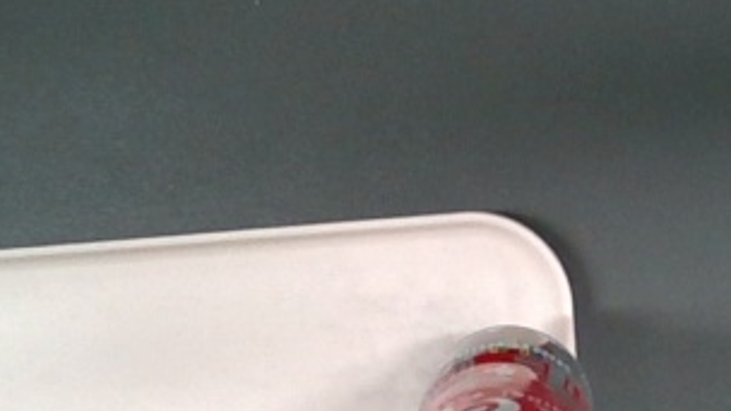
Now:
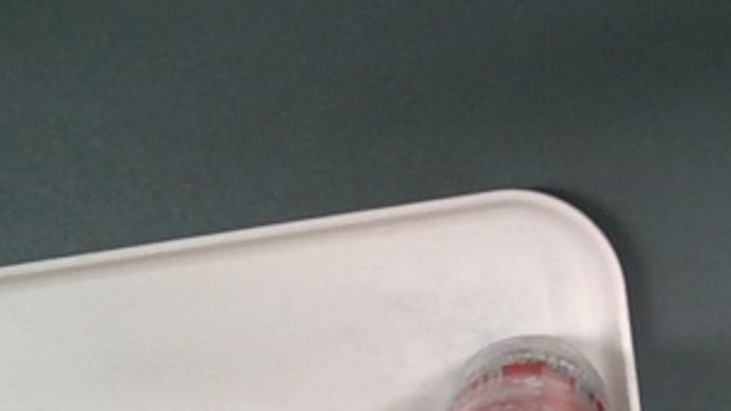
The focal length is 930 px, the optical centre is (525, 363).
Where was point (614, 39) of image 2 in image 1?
[578, 88]
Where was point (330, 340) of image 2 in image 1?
[313, 332]
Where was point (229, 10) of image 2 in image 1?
[245, 39]
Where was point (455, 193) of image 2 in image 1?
[431, 211]
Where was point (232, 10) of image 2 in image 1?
[247, 39]
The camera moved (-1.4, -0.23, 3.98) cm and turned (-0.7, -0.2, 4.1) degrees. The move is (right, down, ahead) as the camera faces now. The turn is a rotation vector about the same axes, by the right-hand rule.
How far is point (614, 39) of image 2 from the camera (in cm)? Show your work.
Same point in image 1: (578, 88)
Lens distortion: small
Corrected for the turn = (578, 88) rotated by (0.7, 0.2, -4.1) degrees = (561, 72)
Disparity in x = 561 - 614 = -53 px
Pixels from centre = 561 - 525 = 36 px
Depth = (focal length * move right - pixels from centre * move ahead) / disparity = (930 * (-1.4) - 36 * 3.98) / (-53) = (-1302 - 143.28) / (-53) = -1445.28 / (-53) = 27.3 cm
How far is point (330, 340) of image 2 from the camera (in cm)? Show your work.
Same point in image 1: (313, 332)
Lens distortion: small
Corrected for the turn = (313, 332) rotated by (0.7, 0.2, -4.1) degrees = (314, 336)
Disparity in x = 314 - 330 = -16 px
Pixels from centre = 314 - 525 = -211 px
Depth = (focal length * move right - pixels from centre * move ahead) / disparity = (930 * (-1.4) - (-211) * 3.98) / (-16) = (-1302 - (-839.78)) / (-16) = -462.22 / (-16) = 28.9 cm
